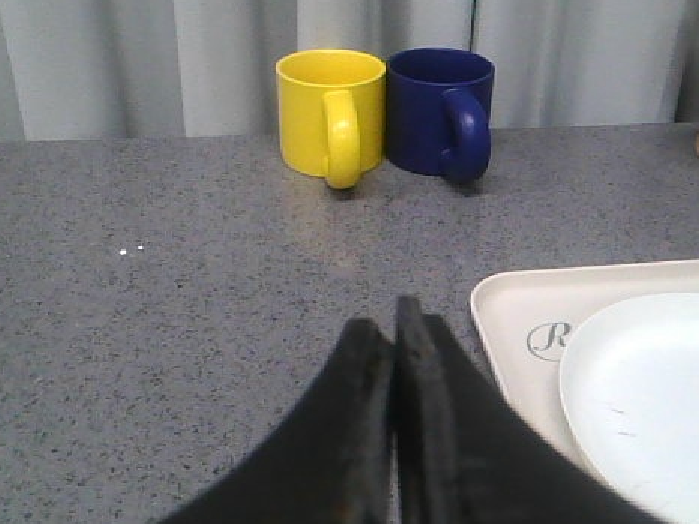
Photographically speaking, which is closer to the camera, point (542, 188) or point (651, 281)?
point (651, 281)

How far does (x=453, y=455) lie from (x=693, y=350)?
383 millimetres

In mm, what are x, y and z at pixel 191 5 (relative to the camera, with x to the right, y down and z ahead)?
(-129, -210, 596)

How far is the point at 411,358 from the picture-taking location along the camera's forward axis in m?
0.105

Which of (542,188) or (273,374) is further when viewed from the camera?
(542,188)

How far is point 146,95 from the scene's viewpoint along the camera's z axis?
0.677 metres

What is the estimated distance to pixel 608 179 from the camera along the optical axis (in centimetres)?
58.9

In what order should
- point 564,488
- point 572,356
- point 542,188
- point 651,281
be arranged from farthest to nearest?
point 542,188
point 651,281
point 572,356
point 564,488

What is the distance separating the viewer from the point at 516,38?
2.065ft

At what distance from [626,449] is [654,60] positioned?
42.0 centimetres

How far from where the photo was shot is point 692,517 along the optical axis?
328 mm

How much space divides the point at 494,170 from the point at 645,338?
23.0cm

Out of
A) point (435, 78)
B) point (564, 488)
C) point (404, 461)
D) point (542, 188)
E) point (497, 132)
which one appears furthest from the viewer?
point (497, 132)

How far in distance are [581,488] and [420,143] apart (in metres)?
0.531

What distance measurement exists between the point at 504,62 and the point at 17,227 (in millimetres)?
415

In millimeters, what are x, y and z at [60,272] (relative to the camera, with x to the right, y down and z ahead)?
(-186, 6, 491)

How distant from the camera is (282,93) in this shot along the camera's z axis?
22.88 inches

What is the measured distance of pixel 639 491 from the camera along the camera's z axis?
0.339 m

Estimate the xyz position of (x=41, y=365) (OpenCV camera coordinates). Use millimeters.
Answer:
(-167, 55, 419)

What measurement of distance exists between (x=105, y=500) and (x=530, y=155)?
43.4 cm

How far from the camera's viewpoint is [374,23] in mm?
631

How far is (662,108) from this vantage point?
67.4 cm

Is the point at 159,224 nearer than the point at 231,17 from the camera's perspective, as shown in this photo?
Yes
